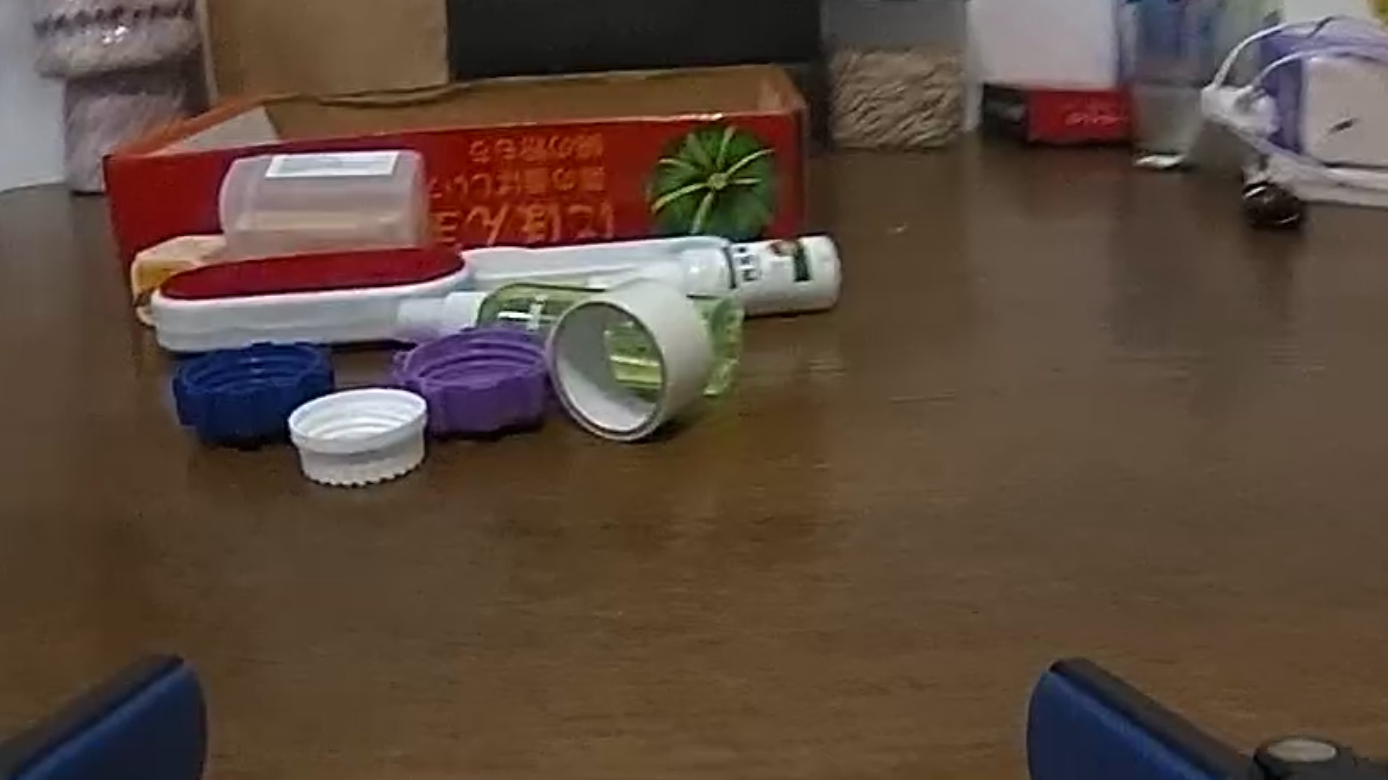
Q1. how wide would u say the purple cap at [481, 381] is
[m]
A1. 0.040

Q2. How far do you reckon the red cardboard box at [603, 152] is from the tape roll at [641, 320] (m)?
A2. 0.201

